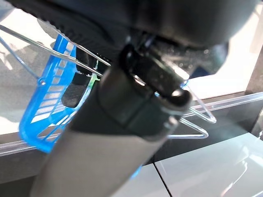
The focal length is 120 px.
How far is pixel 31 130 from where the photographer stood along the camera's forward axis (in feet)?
0.772

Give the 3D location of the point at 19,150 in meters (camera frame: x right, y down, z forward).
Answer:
(-0.388, 0.155, 0.424)

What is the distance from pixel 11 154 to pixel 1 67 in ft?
0.981

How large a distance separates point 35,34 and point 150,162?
73.9 centimetres

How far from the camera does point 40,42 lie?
0.407 meters

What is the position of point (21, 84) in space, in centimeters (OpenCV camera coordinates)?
(-39.7, -7.5, 44.3)

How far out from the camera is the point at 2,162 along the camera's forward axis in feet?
1.382

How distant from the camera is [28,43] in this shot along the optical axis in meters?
0.398

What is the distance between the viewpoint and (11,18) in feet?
1.180

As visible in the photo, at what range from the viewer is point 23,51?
40.5cm

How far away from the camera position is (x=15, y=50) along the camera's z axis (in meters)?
0.396

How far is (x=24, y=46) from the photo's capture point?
40.0 centimetres

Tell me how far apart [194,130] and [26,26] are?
82.4 centimetres

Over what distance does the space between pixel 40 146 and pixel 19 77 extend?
34.8cm

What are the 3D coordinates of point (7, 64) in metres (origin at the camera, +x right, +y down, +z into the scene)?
(-0.418, -0.139, 0.406)

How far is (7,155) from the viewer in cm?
41.8

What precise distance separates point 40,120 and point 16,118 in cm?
36.7

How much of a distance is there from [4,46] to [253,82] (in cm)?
125.1
